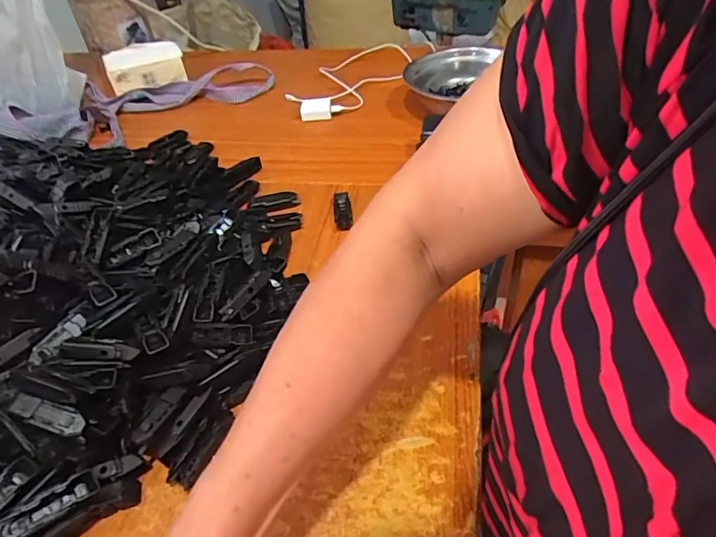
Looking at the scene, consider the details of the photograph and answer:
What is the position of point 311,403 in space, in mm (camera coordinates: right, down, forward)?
(-26, 76, 279)

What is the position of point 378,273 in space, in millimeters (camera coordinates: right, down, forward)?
(12, 3, 292)

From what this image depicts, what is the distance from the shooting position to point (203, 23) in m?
1.278

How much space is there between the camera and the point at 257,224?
583 millimetres

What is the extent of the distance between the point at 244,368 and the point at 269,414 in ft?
0.565

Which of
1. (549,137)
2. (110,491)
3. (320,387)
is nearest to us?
(549,137)

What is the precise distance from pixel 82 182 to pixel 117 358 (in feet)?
0.798

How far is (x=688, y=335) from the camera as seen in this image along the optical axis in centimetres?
16.6

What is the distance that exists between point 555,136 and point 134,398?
1.251 ft

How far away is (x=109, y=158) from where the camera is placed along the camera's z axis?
71.7 centimetres

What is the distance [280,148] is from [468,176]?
555 mm

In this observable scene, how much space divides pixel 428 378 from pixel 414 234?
18.9 centimetres

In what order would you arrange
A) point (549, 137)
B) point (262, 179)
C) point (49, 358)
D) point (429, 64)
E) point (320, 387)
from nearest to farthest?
point (549, 137) < point (320, 387) < point (49, 358) < point (262, 179) < point (429, 64)

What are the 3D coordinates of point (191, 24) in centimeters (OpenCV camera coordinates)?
(-42.4, -61.9, 126.6)

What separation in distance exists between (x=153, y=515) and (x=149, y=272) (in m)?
0.223

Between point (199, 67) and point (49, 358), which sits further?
point (199, 67)

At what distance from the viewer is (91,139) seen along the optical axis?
0.814 meters

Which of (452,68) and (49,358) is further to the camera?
(452,68)

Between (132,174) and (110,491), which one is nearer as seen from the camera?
(110,491)

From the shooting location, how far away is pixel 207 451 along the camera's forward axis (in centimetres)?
39.7

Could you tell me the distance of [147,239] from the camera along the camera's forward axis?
1.702 ft

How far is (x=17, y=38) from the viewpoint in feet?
2.431

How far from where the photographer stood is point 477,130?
0.812 ft
